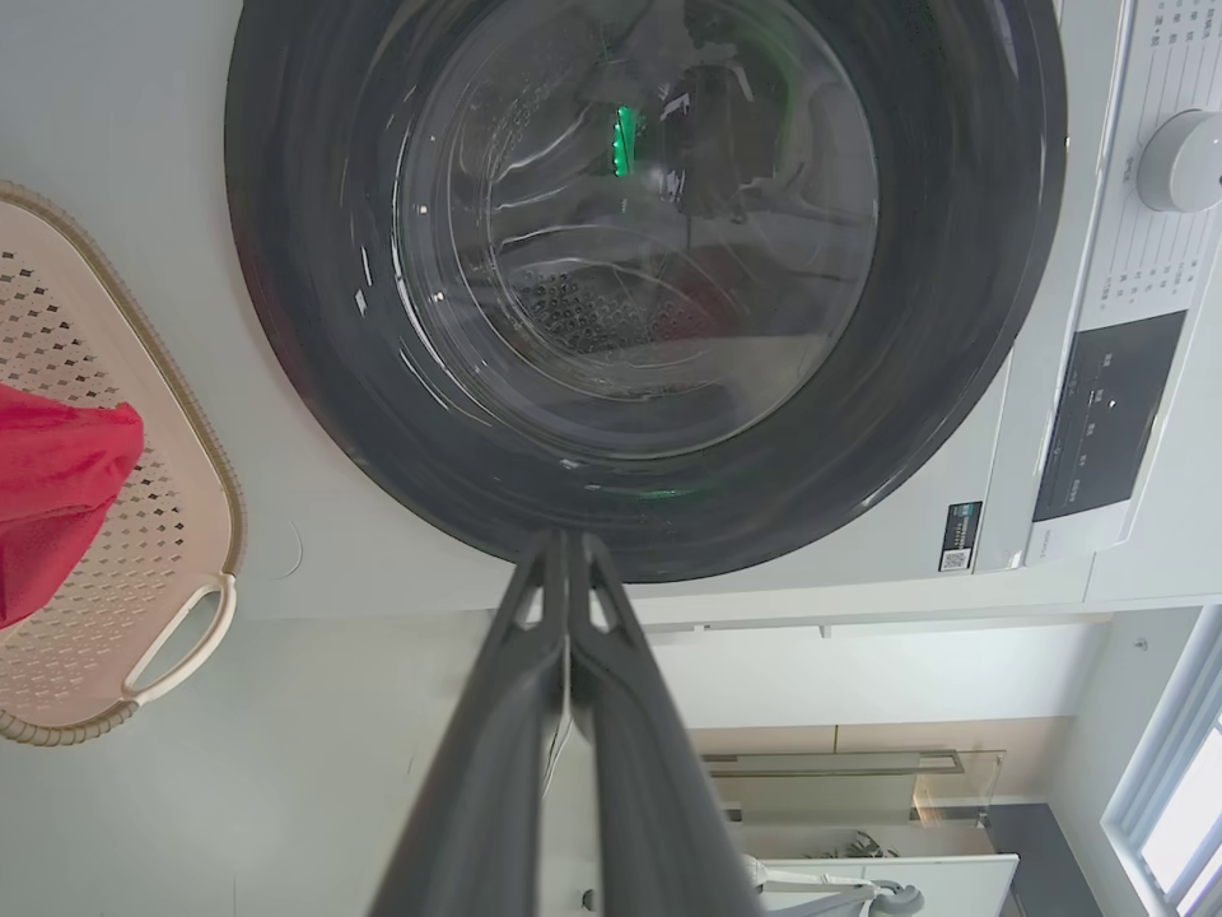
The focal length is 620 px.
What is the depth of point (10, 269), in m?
0.348
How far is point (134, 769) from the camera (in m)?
0.520
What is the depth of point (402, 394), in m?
0.415
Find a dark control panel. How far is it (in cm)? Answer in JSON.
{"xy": [1105, 413], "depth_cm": 38.8}
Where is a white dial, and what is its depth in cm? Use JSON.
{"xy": [1193, 159], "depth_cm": 30.8}
